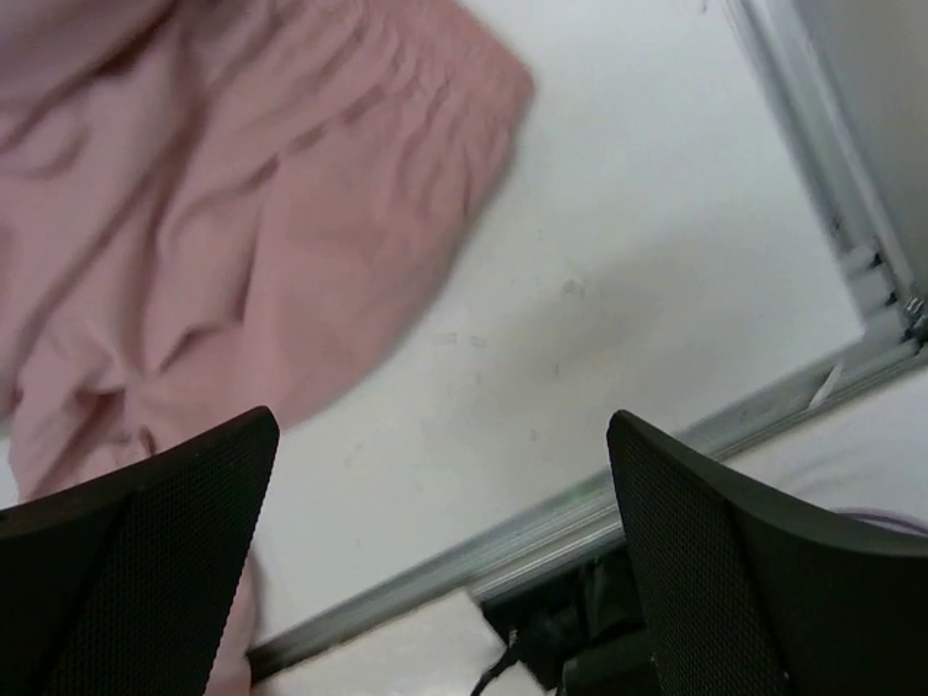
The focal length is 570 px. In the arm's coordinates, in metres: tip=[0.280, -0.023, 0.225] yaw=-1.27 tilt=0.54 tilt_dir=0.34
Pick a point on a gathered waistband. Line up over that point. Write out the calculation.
Gathered waistband: pixel (247, 218)
Going straight down, the gripper lands at: (464, 264)
Offset right in the image ≈ -0.125 m
Offset up in the image ≈ 0.029 m
Image right, in the arm's axes = (cos(yaw), sin(yaw)) = (cos(-1.27), sin(-1.27)) = (0.296, -0.955)
Image up, in the arm's axes = (-sin(yaw), cos(yaw)) = (0.955, 0.296)
Move = offset right × image right + offset up × image up = -0.125 × (0.296, -0.955) + 0.029 × (0.955, 0.296) = (-0.009, 0.128) m
Target = tip + move = (0.280, -0.023) + (-0.009, 0.128) = (0.271, 0.105) m
Length of the move = √((-0.009)² + 0.128²) = 0.128 m
Lined up before moving (within 0.02 m)? 0.128 ≥ 0.02, so no
